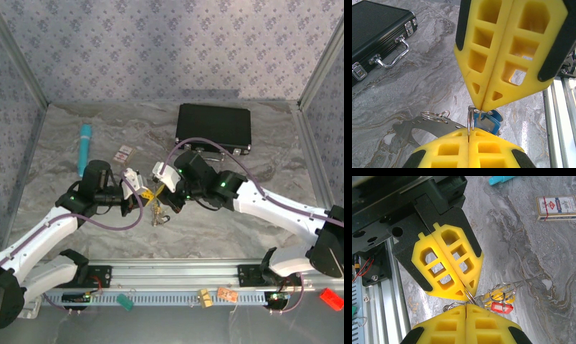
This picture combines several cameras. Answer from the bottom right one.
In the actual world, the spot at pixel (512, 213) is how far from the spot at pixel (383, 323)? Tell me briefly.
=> roughly 0.397 m
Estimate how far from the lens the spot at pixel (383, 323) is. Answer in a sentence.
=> The spot at pixel (383, 323) sits about 0.290 m away.
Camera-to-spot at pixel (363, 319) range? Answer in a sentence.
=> It's about 0.298 m away.
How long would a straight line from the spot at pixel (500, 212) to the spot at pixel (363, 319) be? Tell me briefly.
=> About 0.411 m apart.
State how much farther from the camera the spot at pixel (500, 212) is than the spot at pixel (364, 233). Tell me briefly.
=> 0.277 m more distance.
